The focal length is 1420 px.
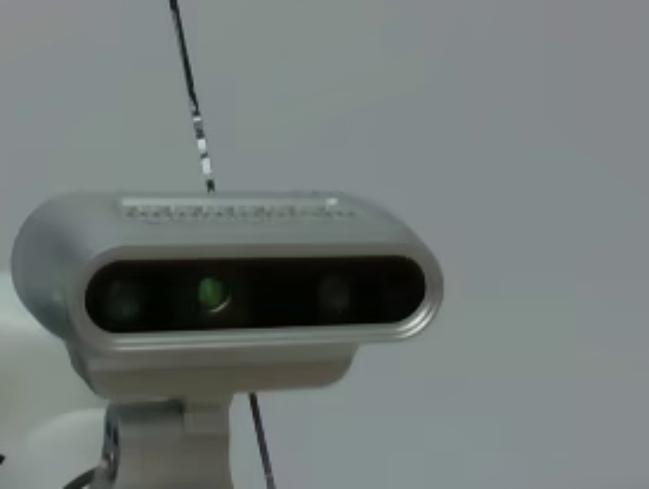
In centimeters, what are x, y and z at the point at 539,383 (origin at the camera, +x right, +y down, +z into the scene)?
(12.1, 7.9, 81.0)

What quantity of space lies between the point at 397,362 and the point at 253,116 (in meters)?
0.16

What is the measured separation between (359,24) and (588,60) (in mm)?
125

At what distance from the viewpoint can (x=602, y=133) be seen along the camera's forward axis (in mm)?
785

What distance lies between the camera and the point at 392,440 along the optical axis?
2.658ft

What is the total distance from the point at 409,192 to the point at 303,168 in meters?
0.06

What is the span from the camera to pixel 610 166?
789 mm

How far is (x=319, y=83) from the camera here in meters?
0.77

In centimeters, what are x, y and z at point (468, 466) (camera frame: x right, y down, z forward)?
(8.2, 12.7, 81.6)

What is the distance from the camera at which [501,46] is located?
77.2 centimetres

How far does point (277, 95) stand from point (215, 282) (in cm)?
45.3

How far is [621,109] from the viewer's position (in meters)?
0.78

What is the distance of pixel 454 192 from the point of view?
2.578ft

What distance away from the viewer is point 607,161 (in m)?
0.79

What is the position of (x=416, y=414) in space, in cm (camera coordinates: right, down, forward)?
(5.2, 9.6, 80.8)

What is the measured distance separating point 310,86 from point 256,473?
0.725ft

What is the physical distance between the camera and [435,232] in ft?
2.59

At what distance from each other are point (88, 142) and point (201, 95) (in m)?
0.07
